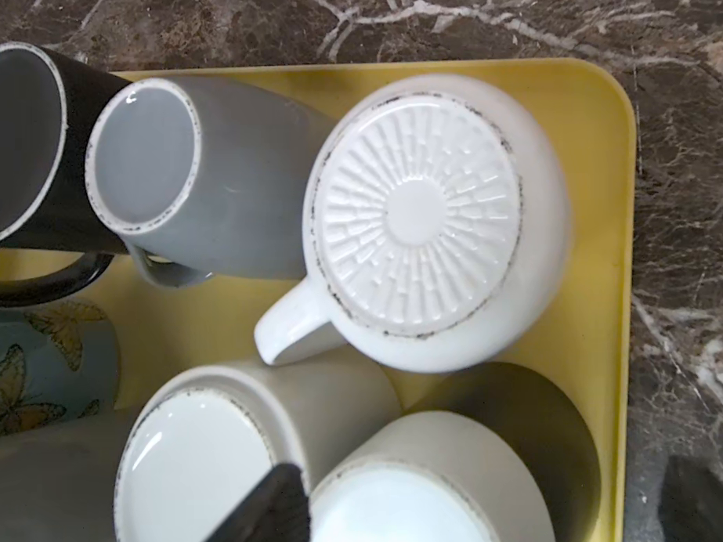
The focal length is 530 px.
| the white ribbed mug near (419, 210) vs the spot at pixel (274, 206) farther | the spot at pixel (274, 206) |
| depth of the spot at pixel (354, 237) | 17.7 cm |
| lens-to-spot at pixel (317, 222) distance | 18.2 cm |
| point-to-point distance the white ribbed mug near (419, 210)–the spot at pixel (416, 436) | 6.2 cm |
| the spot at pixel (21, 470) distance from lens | 24.4 cm |
